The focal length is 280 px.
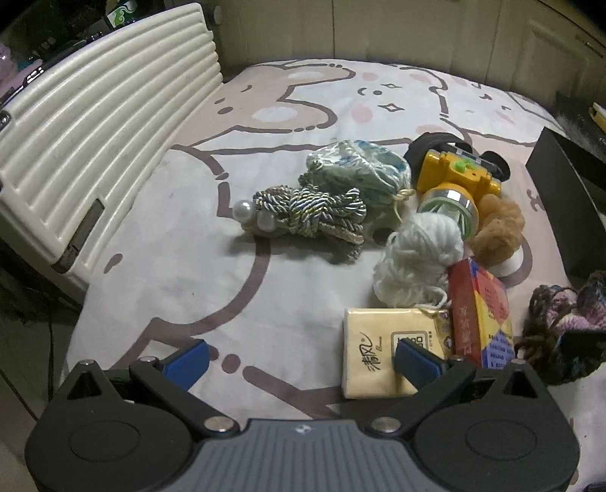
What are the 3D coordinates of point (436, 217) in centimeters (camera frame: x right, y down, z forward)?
(8.1, -3.5, 15.5)

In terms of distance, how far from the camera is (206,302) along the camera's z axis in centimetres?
20.3

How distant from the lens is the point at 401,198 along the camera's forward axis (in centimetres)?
19.5

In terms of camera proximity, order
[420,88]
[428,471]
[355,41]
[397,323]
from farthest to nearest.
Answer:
[355,41] > [420,88] > [397,323] > [428,471]

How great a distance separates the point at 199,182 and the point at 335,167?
15.3 centimetres

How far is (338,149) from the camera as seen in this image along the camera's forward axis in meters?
0.230

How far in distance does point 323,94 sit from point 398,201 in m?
0.280

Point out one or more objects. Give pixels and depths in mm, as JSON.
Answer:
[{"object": "tissue pack", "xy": [379, 348], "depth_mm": 152}, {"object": "brown scrunchie", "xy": [496, 231], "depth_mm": 170}, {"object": "blue-white cloth pouch", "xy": [360, 170], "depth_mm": 194}, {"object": "yellow headlamp", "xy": [456, 178], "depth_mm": 183}, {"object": "red-yellow-blue packet", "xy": [481, 314], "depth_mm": 138}, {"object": "bear-print mat", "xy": [227, 265], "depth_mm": 218}]

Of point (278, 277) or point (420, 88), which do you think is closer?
point (278, 277)

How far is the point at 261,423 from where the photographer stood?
6.1 centimetres

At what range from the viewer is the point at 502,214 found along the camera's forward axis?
169 mm

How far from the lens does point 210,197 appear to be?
26.1cm

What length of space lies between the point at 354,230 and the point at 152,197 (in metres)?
0.227

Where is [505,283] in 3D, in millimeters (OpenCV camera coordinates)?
(172, 6, 194)

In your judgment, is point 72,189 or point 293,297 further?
point 72,189

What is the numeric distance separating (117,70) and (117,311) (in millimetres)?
301

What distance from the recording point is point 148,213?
263mm

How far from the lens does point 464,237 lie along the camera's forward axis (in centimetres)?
17.5
